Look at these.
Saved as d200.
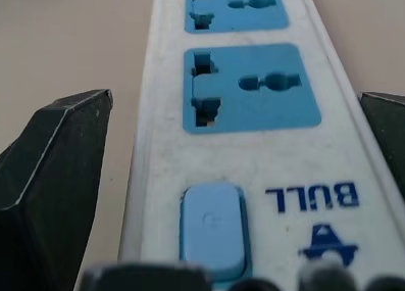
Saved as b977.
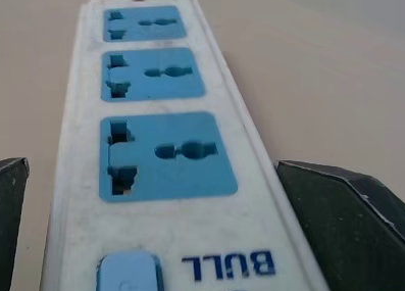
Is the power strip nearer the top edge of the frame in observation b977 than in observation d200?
No
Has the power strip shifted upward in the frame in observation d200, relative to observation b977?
Yes
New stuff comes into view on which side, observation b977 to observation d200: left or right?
Left
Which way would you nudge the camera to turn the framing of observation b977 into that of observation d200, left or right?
Left
